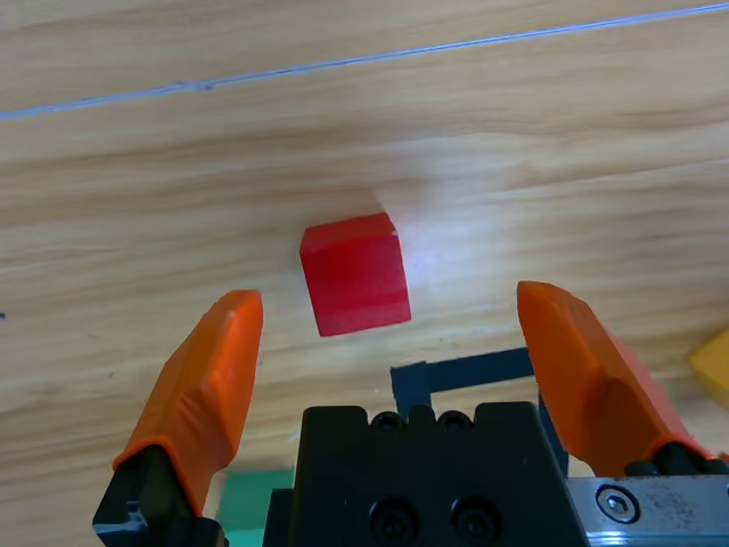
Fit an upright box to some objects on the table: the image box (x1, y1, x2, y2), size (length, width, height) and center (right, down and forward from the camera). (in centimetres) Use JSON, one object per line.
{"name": "red cube", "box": [300, 213, 411, 336], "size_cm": [4.2, 4.0, 4.0], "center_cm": [-0.4, -0.2, 20.3]}

